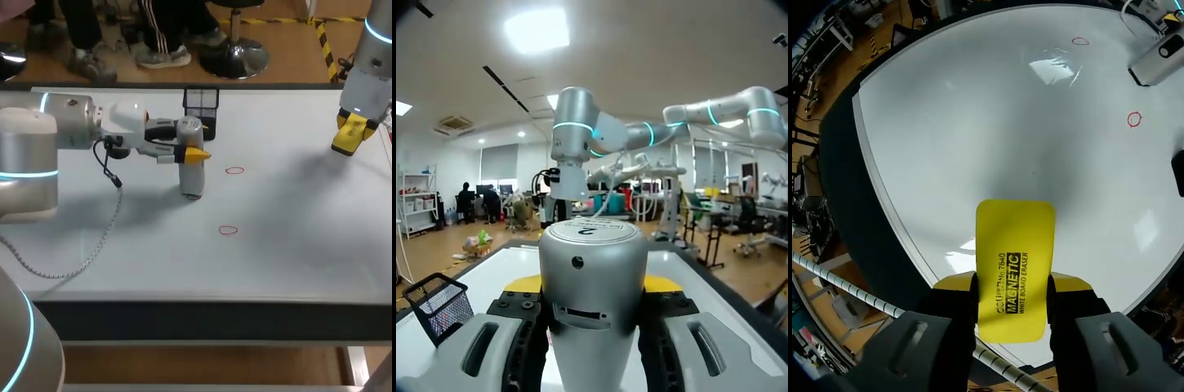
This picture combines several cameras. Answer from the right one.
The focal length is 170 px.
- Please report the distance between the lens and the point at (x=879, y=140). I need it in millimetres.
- About 193 mm
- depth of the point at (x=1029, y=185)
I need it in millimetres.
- About 177 mm
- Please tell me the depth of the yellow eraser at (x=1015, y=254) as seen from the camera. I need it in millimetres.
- About 92 mm
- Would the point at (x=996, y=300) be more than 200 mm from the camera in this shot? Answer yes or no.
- No
